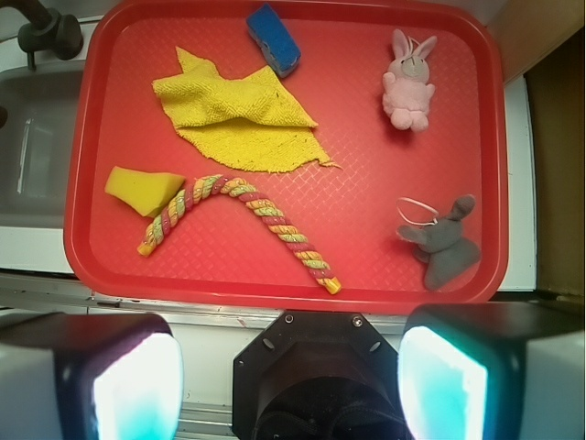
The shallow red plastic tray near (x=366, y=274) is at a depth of 27.9 centimetres.
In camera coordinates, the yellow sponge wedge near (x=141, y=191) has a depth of 27.8 centimetres.
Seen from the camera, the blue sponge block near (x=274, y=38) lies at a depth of 28.5 centimetres.
